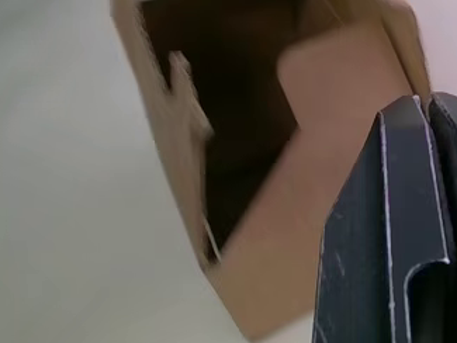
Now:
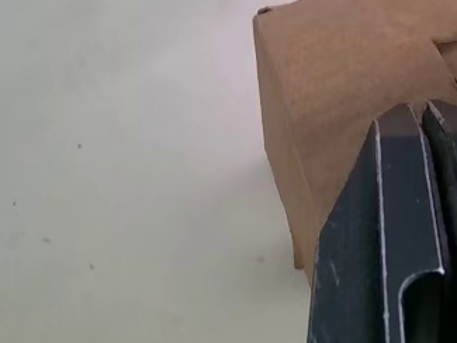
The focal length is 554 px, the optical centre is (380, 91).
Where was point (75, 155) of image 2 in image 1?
out of view
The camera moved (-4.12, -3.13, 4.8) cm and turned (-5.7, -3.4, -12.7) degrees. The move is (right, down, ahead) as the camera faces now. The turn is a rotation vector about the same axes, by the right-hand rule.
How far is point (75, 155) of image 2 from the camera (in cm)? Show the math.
Match in image 1: out of view, so can't triangulate
Depth: about 17.2 cm
